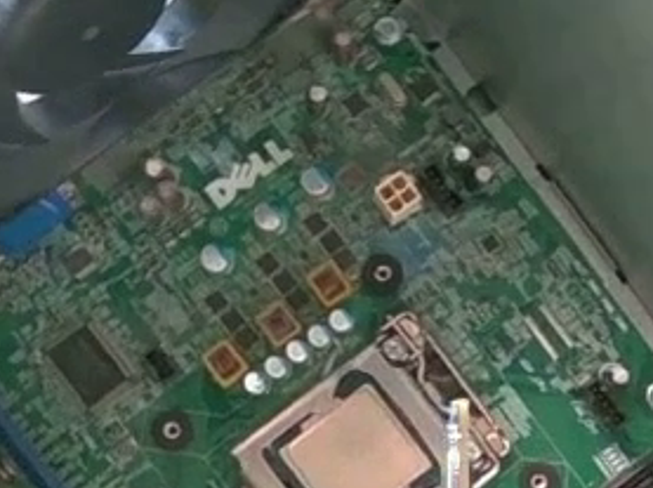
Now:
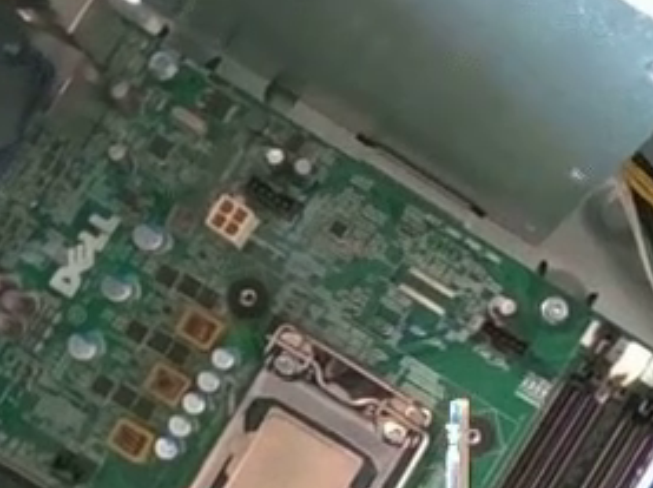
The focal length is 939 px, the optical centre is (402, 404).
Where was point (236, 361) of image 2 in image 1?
[350, 328]
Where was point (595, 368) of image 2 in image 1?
out of view
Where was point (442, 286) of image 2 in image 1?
[564, 333]
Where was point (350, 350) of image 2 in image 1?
[457, 358]
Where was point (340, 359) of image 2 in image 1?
[445, 363]
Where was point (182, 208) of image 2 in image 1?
[356, 167]
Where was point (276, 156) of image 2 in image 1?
[463, 154]
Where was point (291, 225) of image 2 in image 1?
[447, 222]
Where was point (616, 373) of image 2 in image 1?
out of view
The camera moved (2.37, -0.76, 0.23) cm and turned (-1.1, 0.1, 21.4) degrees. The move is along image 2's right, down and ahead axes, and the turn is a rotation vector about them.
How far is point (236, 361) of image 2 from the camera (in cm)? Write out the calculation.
In image 1: (350, 328)
Lens distortion: small
Without the rotation = (350, 328) rotated by (1.1, -0.1, -21.4) degrees = (321, 335)
Shift in x = 321 - 236 = 85 px
Pixels from centre = 321 - 402 = -81 px
Depth = (focal length · move right - pixels from centre · move ahead) / shift = (939 · 2.37 - (-81) · 0.23) / 85 = (2225.43 - (-18.63)) / 85 = 2244.06 / 85 = 26.4 cm
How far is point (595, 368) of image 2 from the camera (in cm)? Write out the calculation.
In image 1: out of view, so can't triangulate
Depth ≈ 26.2 cm
